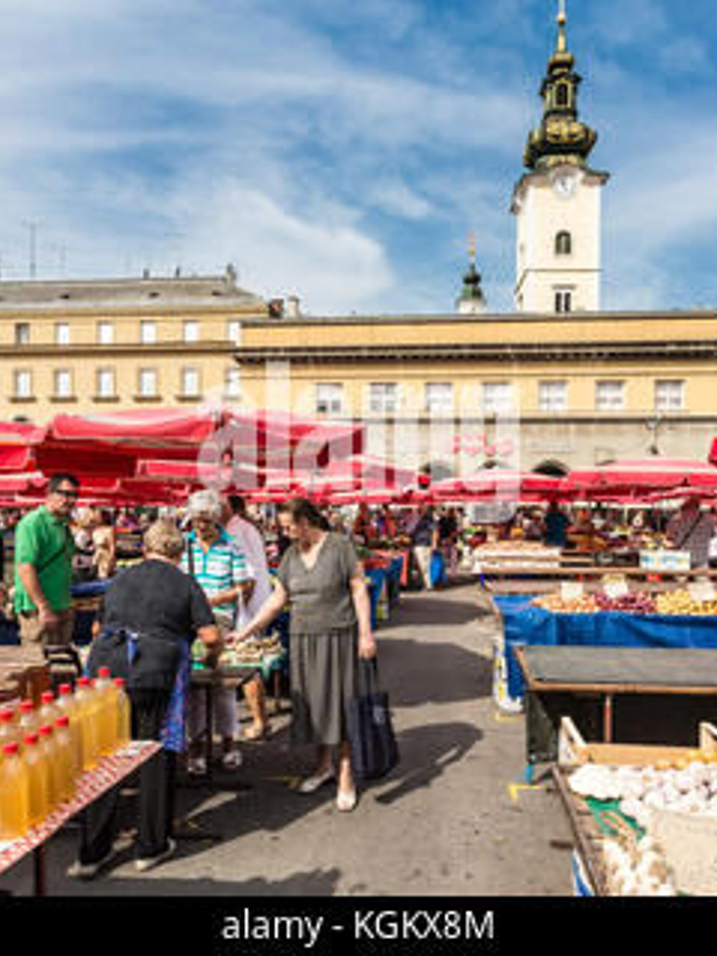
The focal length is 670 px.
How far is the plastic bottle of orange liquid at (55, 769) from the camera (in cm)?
263.7
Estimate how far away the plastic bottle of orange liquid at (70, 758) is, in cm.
274.8
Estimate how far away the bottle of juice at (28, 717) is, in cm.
264.8
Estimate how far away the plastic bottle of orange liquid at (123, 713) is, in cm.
343.4
